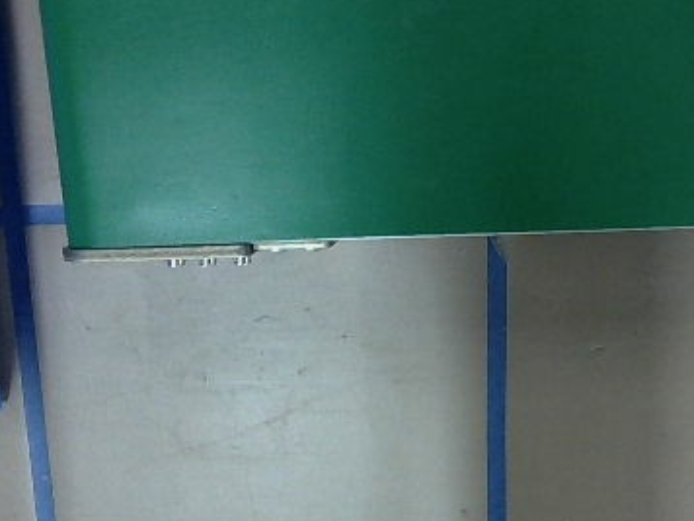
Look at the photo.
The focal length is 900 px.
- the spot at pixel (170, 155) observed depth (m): 0.386
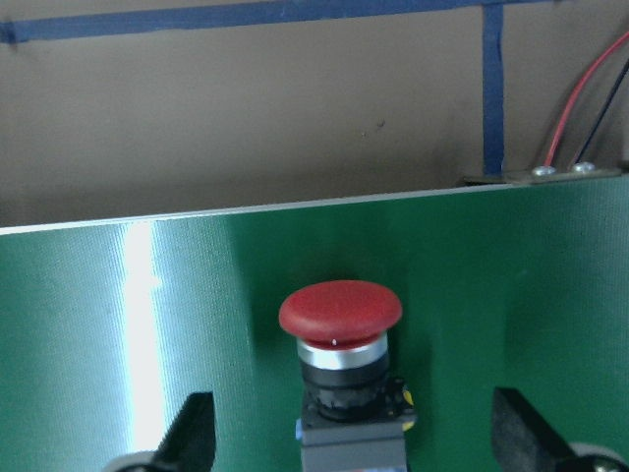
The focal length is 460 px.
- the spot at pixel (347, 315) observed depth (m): 0.148
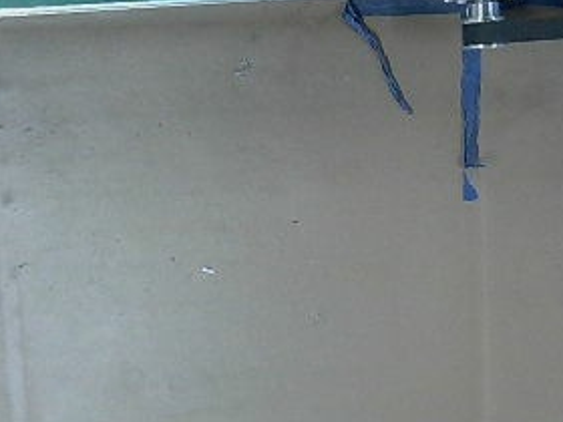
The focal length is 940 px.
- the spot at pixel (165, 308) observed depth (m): 0.505
